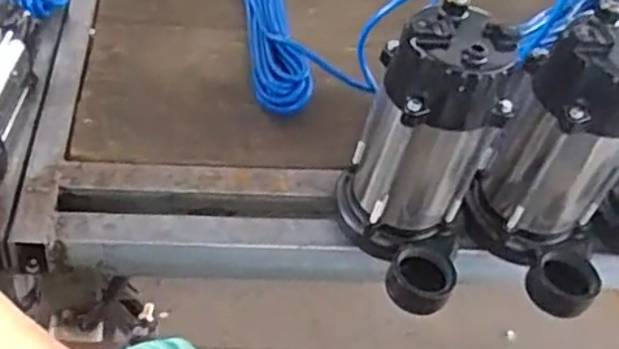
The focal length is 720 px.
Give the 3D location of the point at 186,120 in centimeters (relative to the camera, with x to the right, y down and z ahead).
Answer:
(-13.8, -6.0, 79.9)

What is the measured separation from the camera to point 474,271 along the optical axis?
757 millimetres

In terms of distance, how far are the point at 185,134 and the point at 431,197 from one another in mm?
270

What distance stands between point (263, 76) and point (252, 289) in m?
0.777

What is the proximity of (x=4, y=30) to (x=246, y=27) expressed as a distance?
12.64 inches

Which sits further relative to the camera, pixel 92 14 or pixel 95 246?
pixel 92 14

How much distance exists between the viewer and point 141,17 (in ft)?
3.045

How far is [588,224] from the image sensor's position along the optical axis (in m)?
0.752

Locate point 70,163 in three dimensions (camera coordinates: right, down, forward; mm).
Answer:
(-248, -11, 726)

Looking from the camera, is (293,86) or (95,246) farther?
(293,86)

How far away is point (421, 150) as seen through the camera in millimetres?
677

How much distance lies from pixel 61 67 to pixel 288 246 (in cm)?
35.7

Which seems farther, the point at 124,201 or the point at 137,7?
the point at 137,7

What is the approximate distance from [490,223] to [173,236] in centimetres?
30.7

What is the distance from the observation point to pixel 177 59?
87.6cm

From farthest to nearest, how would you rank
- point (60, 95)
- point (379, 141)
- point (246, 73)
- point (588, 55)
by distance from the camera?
1. point (246, 73)
2. point (60, 95)
3. point (379, 141)
4. point (588, 55)

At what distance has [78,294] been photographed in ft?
2.421

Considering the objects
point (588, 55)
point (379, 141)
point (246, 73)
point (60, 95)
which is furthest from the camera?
point (246, 73)

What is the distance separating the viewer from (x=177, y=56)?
880 millimetres

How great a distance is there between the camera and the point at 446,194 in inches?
27.20

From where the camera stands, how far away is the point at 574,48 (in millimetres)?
584

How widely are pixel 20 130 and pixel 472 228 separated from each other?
1.549 ft

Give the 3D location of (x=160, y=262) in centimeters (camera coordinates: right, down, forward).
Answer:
(-14.6, 8.6, 70.2)
